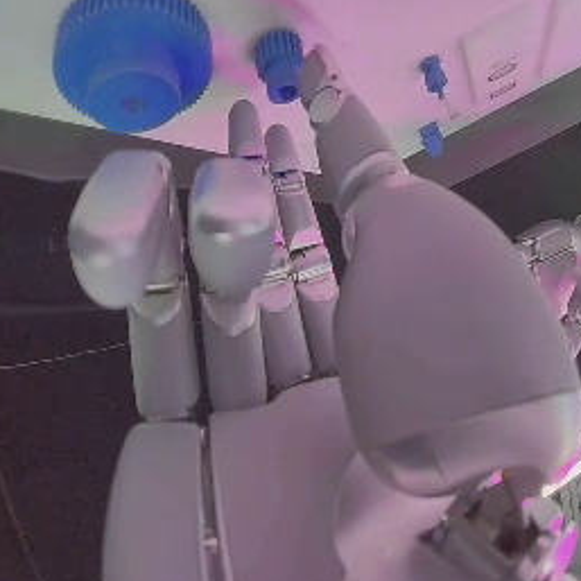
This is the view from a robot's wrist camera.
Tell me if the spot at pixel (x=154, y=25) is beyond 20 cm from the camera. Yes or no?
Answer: No
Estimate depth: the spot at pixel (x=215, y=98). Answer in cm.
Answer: 14.0 cm
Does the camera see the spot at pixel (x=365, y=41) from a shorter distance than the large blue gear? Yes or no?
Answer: No
